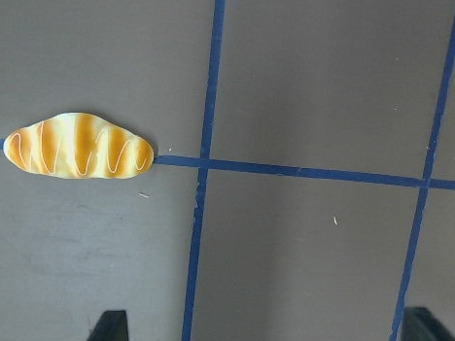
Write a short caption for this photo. Toy bread on a taped grid
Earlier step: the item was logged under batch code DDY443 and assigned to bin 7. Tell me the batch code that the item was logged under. The item was logged under batch code DDY443.
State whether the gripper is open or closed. Open
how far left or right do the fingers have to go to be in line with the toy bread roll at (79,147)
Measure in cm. Left by 15.5 centimeters
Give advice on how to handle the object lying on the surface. Grip it gently across its narrow middle so it isn't squashed or dented.
